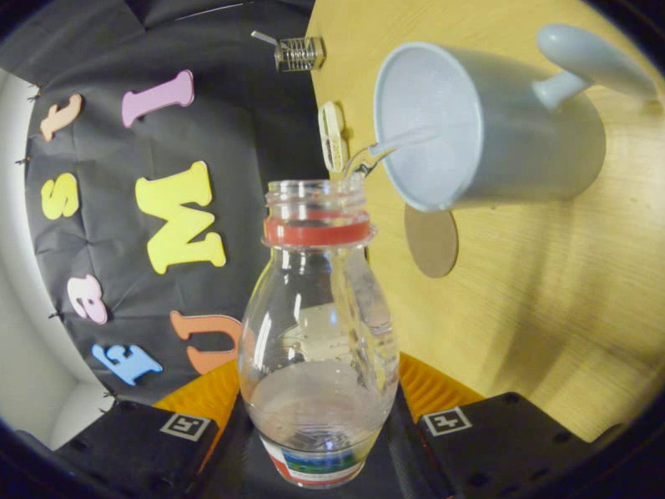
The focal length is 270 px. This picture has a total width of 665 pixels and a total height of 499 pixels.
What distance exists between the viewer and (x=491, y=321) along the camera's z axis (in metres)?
0.187

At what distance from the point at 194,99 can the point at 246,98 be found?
171 millimetres

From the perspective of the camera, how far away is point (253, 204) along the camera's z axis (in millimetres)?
747

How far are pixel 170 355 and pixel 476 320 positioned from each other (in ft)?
3.542

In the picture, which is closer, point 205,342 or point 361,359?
point 361,359

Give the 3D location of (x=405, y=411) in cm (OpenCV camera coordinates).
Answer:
(2.8, 6.7, 8.0)

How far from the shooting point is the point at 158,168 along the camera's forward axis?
691 mm

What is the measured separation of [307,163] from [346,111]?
0.312m

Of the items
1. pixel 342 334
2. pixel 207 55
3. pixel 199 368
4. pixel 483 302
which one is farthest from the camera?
pixel 199 368

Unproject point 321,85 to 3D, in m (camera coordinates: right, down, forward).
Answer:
(-0.020, -0.452, 0.547)

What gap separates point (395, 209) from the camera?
0.346m

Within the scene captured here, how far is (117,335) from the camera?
0.820 m

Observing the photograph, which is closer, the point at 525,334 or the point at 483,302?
the point at 525,334

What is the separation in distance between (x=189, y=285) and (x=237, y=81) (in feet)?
2.504

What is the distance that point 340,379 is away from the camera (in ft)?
0.272

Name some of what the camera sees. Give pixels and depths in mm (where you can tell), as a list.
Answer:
- cup (491, 130)
- round coaster (431, 241): 261 mm
- tabletop (575, 284)

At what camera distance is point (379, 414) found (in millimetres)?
87

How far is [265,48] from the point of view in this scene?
0.614 m
